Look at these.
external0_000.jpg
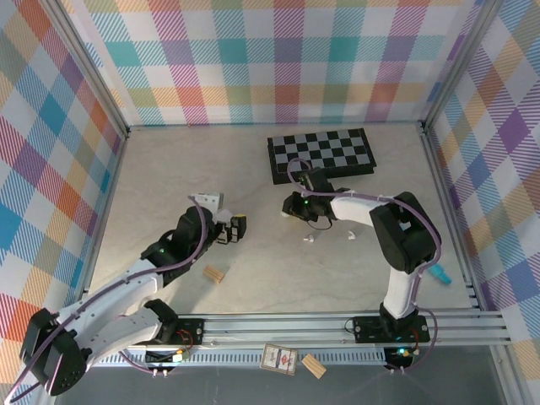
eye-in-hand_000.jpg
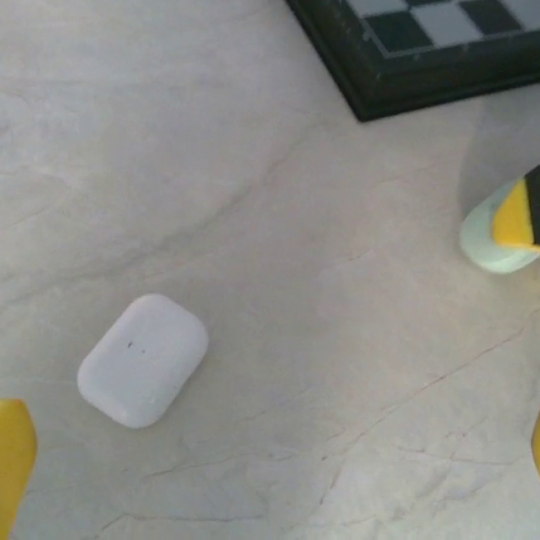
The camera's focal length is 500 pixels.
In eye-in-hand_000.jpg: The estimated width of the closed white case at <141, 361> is 59 millimetres.
